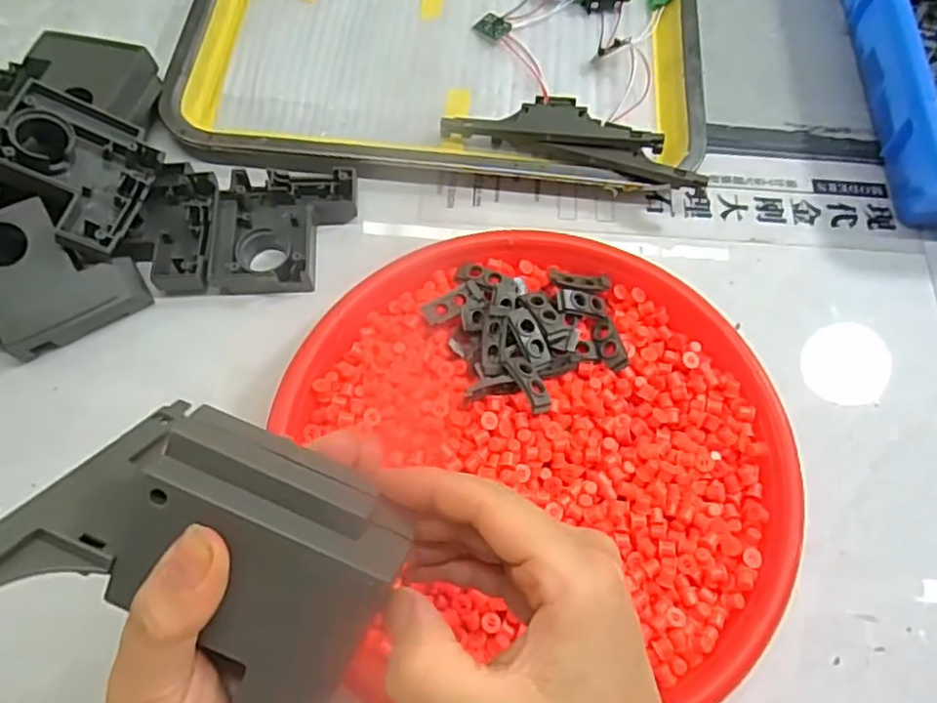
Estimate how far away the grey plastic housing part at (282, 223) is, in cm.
39.8
